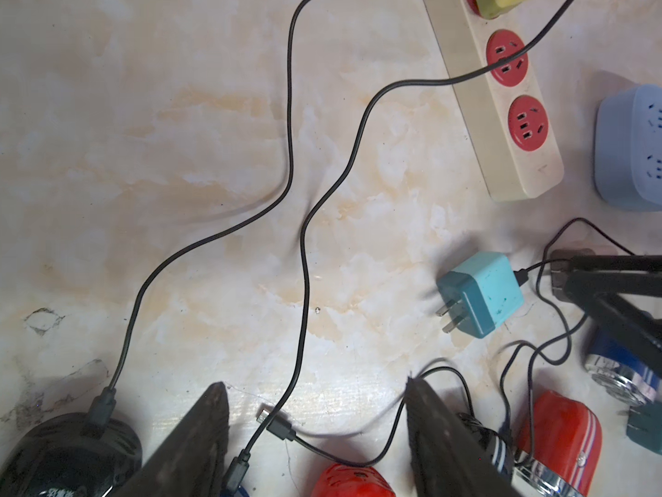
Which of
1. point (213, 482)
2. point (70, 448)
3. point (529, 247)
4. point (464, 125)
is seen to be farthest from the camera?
point (529, 247)

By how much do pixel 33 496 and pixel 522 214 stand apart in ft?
1.091

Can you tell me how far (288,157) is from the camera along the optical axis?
18.9 cm

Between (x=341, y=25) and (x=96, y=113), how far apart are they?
0.158 meters

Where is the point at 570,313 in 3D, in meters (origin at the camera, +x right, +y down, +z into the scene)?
(0.209, 0.052, 0.287)

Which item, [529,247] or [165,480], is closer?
[165,480]

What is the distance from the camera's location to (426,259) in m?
0.229

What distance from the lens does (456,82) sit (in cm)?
22.9

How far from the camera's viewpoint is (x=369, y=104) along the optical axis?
209 mm

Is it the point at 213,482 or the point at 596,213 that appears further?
the point at 596,213

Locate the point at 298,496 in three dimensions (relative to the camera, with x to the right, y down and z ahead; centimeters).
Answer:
(-2.1, 14.2, 19.7)

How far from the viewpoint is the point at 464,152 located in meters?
0.240

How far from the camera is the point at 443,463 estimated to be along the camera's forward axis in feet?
0.246

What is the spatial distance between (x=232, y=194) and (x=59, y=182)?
0.085 m

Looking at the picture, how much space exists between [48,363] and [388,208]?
0.682ft

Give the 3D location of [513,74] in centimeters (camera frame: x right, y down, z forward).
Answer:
(12.7, -11.4, 21.7)

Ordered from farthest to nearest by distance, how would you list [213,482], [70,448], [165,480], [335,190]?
[335,190], [70,448], [213,482], [165,480]

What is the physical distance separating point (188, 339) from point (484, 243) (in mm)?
220

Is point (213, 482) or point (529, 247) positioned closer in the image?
point (213, 482)

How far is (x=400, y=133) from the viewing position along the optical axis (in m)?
0.219

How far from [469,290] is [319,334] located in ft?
0.339

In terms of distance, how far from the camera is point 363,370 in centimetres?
21.2

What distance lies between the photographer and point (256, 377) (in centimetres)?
18.5
